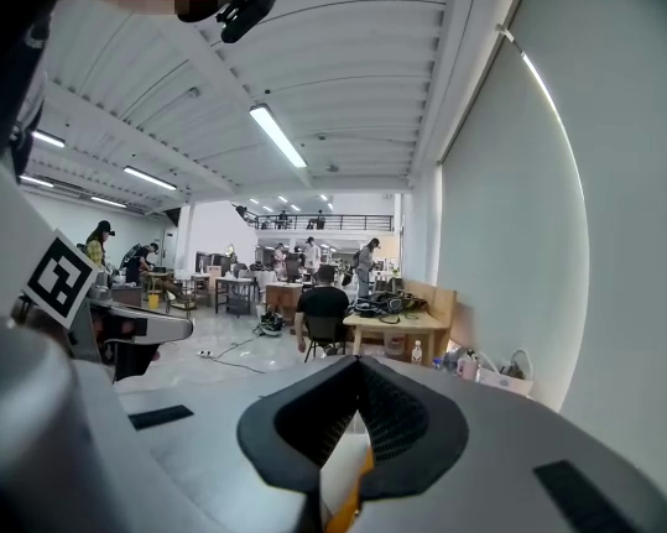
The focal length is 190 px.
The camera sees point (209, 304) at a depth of 4.21 metres.
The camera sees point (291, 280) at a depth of 4.11 metres.
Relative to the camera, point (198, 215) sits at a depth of 4.31 metres.
